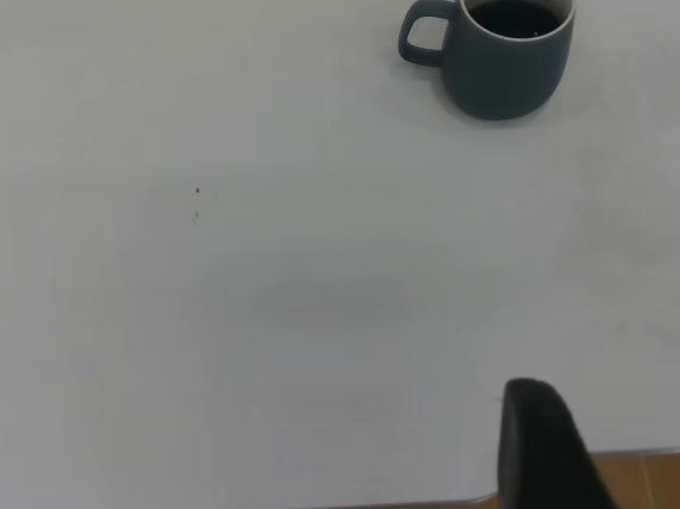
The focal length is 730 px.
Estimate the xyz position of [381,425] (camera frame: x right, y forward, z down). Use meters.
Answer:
(0.027, 0.468, 0.110)

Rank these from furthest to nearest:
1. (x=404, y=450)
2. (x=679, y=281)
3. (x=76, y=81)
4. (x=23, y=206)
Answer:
(x=76, y=81), (x=23, y=206), (x=679, y=281), (x=404, y=450)

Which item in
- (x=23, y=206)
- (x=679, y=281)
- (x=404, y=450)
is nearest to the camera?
(x=404, y=450)

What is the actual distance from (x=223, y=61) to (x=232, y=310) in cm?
22.1

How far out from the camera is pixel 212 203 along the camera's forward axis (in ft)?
1.79

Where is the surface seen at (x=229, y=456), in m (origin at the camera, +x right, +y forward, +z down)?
(-0.070, 0.464, 0.128)

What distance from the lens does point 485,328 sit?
0.49 metres

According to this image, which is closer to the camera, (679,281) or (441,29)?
(679,281)

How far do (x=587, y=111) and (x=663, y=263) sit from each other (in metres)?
0.14

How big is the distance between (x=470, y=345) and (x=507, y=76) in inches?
7.59

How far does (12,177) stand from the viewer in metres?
0.56

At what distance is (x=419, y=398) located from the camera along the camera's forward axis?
475 mm

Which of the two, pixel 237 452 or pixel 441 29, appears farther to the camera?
pixel 441 29

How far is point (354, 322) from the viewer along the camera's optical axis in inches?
19.69

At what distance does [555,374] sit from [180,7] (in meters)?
0.43

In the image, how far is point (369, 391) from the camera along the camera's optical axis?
1.568 ft

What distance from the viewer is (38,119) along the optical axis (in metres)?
0.58

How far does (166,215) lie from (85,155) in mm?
86

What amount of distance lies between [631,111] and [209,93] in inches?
13.12

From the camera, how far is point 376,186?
0.55 metres

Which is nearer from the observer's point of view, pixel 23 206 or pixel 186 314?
pixel 186 314

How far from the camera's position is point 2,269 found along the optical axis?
52.7 cm

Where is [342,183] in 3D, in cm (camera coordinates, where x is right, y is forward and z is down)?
(0.2, 55.0, -5.4)
